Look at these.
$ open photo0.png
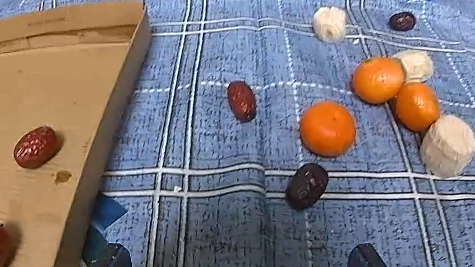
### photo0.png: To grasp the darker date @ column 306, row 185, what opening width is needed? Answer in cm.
1.9 centimetres

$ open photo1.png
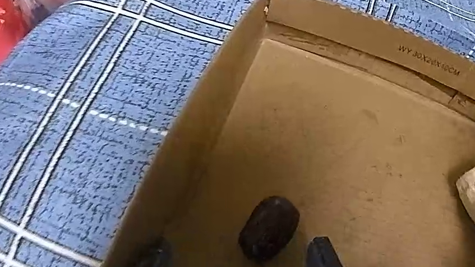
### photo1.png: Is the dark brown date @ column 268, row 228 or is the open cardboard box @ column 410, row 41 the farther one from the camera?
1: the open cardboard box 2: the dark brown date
1: the open cardboard box

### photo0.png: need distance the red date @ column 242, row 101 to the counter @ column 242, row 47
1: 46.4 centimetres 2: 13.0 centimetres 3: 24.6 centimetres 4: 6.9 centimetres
4: 6.9 centimetres

